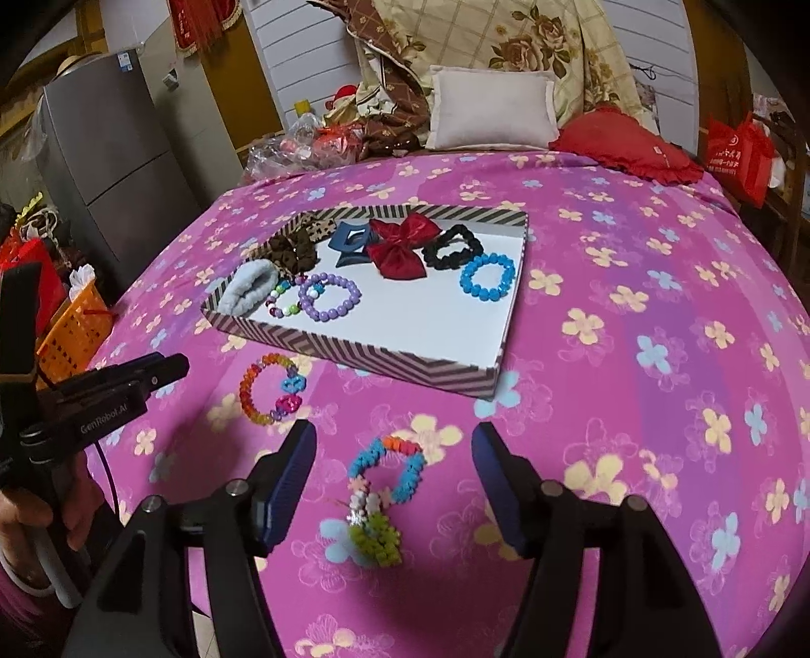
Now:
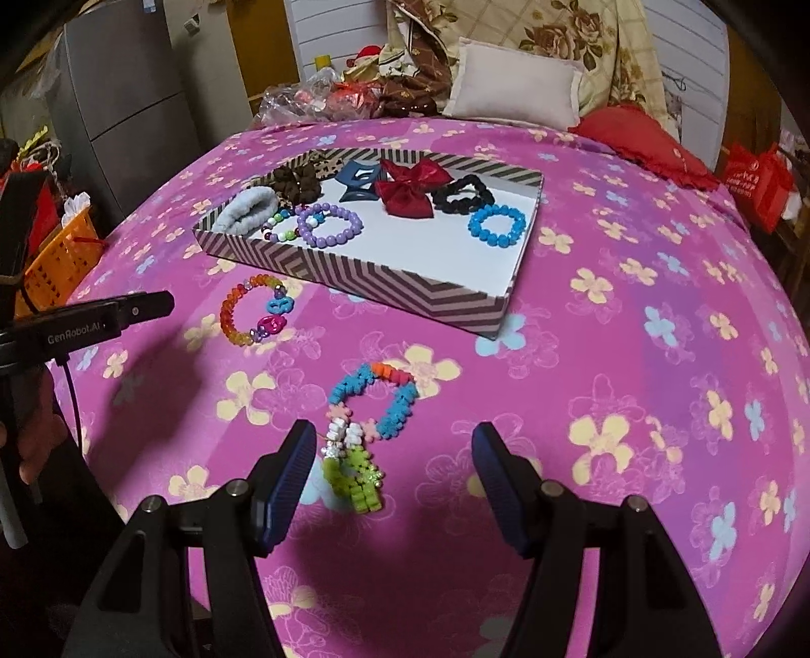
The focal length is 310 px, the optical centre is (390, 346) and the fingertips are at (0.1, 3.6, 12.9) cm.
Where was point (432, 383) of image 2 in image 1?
[437, 450]
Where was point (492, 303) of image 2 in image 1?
[484, 374]
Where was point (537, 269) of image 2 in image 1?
[529, 318]
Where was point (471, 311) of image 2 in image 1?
[466, 380]
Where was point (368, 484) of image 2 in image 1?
[389, 543]
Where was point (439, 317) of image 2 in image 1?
[439, 385]
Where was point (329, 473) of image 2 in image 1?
[355, 536]
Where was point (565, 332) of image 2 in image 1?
[558, 382]
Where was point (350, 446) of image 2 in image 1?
[370, 512]
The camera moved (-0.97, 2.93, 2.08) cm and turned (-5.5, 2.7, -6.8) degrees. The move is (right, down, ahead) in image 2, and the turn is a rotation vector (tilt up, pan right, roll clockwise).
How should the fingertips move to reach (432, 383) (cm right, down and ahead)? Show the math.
In image 1: (437, 450)
Lens distortion: too large to triangulate
Estimated depth ≈ 17.6 cm
Right of the camera = (x - centre x) * depth / focal length = (432 - 390) * 17.6 / 310 = 2.4 cm
Down from the camera = (y - centre y) * depth / focal length = (383 - 346) * 17.6 / 310 = 2.1 cm
From the fingertips = (right, down, depth) - fingertips = (2.4, 2.1, 17.6) - (0.1, 3.6, 12.9) = (2.3, -1.5, 4.7) cm
Between the fingers? no
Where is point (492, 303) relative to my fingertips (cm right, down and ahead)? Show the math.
In image 1: (484, 374)
Lens distortion: small
Without the rotation = (484, 374) rotated by (5.5, -2.7, 6.8) degrees = (466, 354)
Shift in y = 354 - 303 = 51 px
Pixels from centre = 354 - 346 = 8 px
Depth = (focal length * move down - pixels from centre * move ahead) / shift = (310 * 2.93 - 8 * 2.08) / 51 = (908.3 - 16.64) / 51 = 891.66 / 51 = 17.5 cm
Right of the camera ≈ 6.0 cm
Down from the camera ≈ -2.5 cm
From the fingertips = (right, down, depth) - fingertips = (6.0, -2.5, 17.5) - (0.1, 3.6, 12.9) = (5.9, -6.1, 4.6) cm
Between the fingers? no
